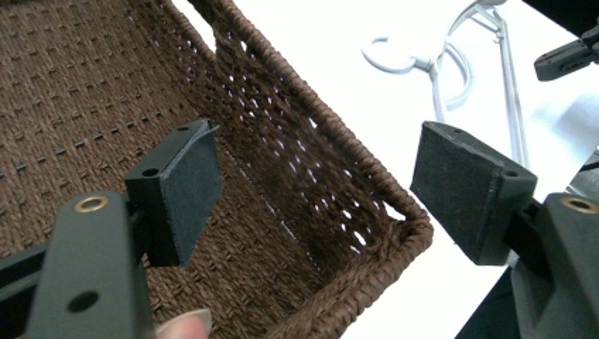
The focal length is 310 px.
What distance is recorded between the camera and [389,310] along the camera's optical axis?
21.2 centimetres

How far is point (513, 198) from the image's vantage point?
0.251 feet

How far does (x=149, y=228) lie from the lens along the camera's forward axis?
0.08m

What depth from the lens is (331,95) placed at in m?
0.30

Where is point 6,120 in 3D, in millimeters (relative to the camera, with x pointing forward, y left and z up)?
(219, 211, 35)

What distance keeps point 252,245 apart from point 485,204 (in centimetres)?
16.0

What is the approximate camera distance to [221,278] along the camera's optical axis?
0.20 metres

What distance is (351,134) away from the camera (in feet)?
0.41

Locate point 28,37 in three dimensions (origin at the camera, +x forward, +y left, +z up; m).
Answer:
(0.259, 0.230, 0.113)

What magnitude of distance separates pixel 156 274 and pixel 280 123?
123 mm

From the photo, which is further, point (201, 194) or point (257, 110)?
point (257, 110)

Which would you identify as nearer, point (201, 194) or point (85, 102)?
point (201, 194)

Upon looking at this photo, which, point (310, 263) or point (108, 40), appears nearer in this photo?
point (310, 263)

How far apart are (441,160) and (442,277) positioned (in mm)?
171

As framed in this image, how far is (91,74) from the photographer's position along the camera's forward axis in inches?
10.00

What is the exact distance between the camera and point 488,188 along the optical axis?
7.8cm

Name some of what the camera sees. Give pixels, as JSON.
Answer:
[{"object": "hanger", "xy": [452, 64]}]

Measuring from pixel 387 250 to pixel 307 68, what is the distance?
0.24 metres
